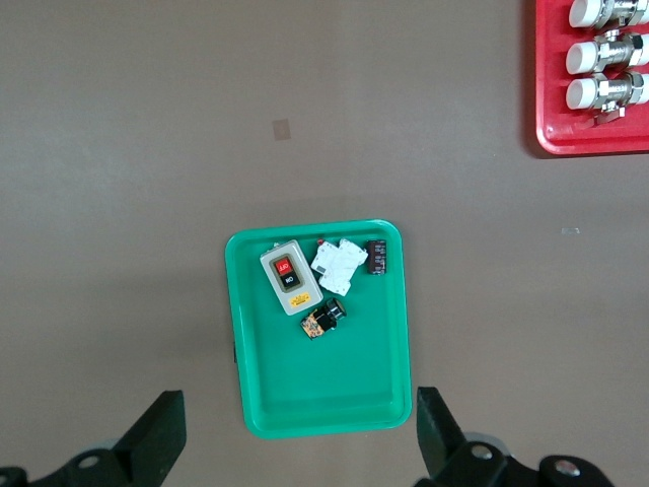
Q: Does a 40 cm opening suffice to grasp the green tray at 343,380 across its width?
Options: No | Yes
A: Yes
